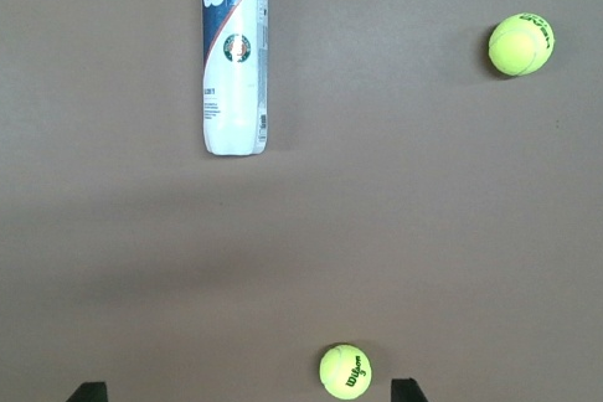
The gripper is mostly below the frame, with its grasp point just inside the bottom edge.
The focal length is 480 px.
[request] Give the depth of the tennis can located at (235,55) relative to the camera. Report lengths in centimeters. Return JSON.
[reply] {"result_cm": 51.5}
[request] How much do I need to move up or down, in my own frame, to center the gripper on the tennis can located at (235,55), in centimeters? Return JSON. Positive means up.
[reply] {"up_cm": 18.6}
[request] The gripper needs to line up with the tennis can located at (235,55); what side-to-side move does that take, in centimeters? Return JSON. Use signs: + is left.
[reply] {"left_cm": 3.6}
